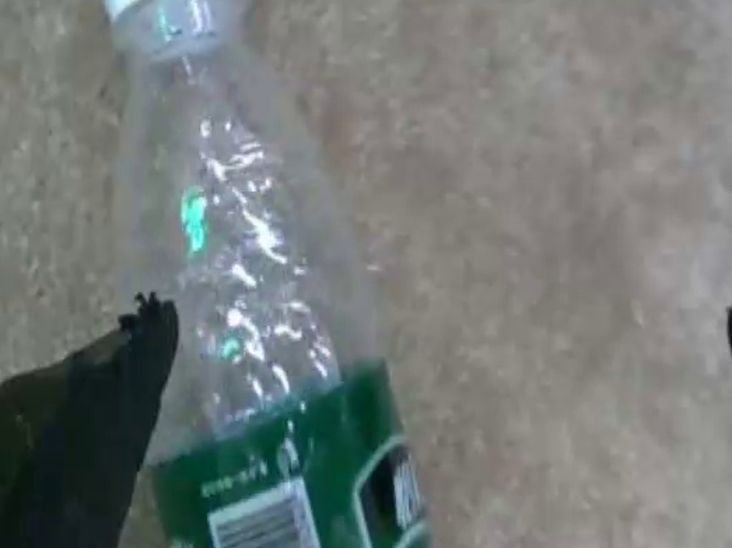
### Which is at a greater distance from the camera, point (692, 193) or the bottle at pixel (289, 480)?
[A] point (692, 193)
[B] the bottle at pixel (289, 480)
[A] point (692, 193)

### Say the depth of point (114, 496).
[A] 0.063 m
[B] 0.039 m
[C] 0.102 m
[C] 0.102 m

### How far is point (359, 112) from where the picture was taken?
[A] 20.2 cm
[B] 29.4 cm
[A] 20.2 cm

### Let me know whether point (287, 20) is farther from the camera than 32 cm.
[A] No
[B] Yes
[A] No

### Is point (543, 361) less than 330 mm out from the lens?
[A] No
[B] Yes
[B] Yes

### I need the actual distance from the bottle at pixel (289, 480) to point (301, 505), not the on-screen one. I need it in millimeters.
5 mm

